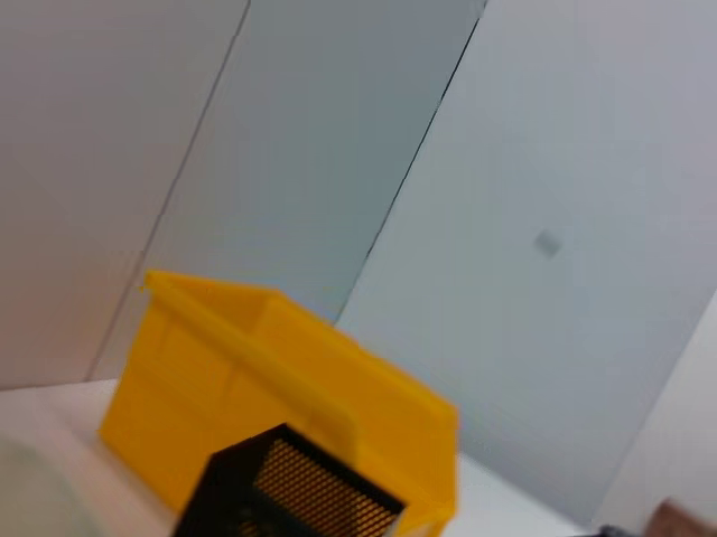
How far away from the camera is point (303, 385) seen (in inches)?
14.60

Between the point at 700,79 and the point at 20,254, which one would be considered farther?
the point at 700,79

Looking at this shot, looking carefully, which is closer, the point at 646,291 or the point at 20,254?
the point at 20,254

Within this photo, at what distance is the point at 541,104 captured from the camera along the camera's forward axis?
0.847 meters

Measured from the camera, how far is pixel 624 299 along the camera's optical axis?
2.760ft

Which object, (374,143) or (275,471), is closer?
(275,471)

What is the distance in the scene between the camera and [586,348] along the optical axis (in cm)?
85.1

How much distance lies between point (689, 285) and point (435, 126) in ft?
1.194

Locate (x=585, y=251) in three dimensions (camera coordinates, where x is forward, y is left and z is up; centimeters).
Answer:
(84.6, -29.0, 2.6)

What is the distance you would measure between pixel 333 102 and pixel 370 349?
0.364 metres

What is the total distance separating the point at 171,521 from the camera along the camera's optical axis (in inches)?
16.39

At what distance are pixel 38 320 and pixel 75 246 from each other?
57 millimetres

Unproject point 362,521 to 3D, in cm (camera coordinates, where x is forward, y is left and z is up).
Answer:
(31.8, -0.5, -11.6)

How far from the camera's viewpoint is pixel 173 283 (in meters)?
0.452

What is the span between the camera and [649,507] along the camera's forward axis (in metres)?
2.584

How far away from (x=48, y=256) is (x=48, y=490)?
201mm

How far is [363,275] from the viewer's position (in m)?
0.897
